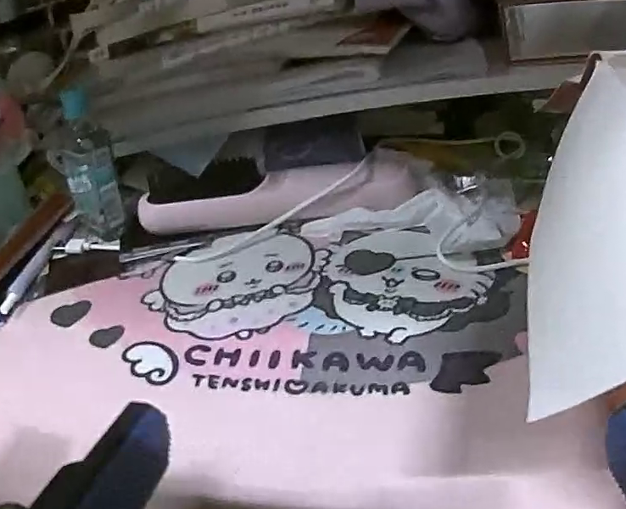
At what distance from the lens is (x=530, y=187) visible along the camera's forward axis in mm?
349

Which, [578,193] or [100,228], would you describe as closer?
[578,193]

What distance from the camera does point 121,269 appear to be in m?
0.339

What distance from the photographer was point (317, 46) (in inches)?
14.18

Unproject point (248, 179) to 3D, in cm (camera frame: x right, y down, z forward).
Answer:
(-4.5, -5.1, 35.1)

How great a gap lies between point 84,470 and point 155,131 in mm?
330

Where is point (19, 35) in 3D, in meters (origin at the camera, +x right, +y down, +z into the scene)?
(-0.381, -0.270, 0.541)

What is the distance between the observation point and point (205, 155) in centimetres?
34.8

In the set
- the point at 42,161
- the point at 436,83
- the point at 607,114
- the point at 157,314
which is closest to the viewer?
the point at 607,114

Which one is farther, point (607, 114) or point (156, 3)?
point (156, 3)

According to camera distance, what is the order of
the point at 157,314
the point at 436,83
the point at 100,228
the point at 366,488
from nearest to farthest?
the point at 366,488 < the point at 157,314 < the point at 436,83 < the point at 100,228

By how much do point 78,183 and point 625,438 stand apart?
1.211 ft

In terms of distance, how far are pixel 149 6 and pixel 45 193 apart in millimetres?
177

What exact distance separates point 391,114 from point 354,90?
8.4cm

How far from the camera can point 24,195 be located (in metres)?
0.378

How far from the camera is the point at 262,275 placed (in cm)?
31.7

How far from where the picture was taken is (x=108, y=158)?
1.131 feet

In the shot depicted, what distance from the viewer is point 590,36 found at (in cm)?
30.3

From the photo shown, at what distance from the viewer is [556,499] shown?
0.167 meters

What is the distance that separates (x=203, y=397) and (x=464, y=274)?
0.160 meters

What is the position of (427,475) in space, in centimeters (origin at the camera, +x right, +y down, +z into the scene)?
(4.3, 8.8, 18.9)

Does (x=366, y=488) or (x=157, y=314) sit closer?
(x=366, y=488)

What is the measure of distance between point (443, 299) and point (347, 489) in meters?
0.125
